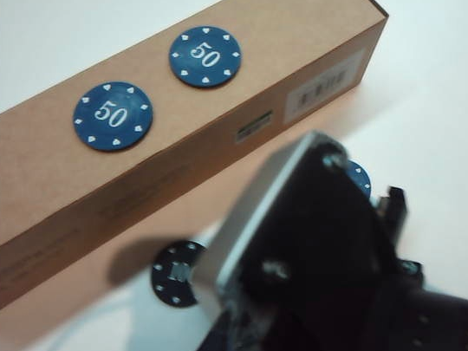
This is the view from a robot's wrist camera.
Ignoring sideways offset, the box seen at (65, 183) is ahead of the fingertips along the tool axis by 10 cm.
The lateral shift required before the jaws line up with the box seen at (65, 183) is 9 cm to the left.
